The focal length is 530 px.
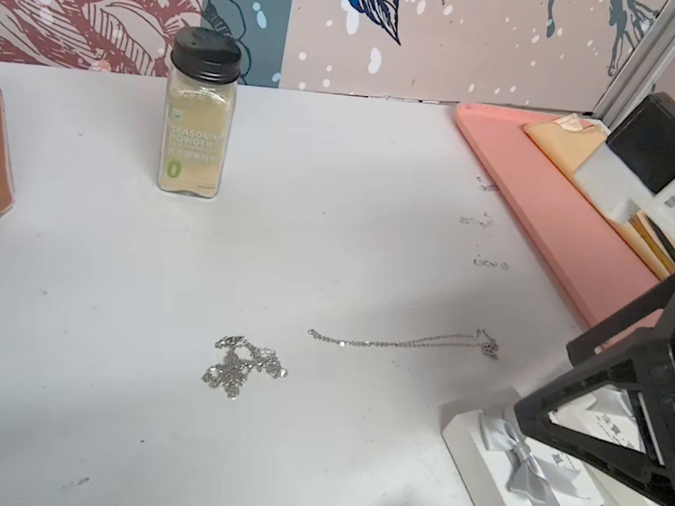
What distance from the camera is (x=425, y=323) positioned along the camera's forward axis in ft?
1.311

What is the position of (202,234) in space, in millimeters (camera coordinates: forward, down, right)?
(390, -12, -95)

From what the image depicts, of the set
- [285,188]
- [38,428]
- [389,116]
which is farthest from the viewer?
[389,116]

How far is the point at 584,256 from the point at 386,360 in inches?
10.94

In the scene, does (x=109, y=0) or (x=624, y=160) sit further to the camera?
(x=109, y=0)

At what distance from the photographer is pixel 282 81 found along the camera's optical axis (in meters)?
0.589

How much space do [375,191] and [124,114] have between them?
21.9cm

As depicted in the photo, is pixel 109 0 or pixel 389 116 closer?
pixel 109 0

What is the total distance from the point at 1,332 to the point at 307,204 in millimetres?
228

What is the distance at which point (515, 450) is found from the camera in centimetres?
31.1

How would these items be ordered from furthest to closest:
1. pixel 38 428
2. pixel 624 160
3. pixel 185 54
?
1. pixel 185 54
2. pixel 38 428
3. pixel 624 160

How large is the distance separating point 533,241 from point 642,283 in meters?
0.129

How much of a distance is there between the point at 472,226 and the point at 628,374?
0.309m

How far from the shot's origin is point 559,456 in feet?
1.030

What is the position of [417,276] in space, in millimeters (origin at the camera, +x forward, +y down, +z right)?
(430, 18, 68)

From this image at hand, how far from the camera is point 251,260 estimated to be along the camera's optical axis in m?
0.388

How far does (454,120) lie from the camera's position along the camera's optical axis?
2.075 ft

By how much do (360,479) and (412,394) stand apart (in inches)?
2.75

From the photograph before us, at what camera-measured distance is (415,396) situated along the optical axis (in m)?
0.352

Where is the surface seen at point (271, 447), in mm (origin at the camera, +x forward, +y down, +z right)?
(301, 103, -35)

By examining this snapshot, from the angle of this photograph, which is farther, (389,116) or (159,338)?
(389,116)

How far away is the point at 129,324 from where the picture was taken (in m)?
0.325

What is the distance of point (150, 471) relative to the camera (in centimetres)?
27.3
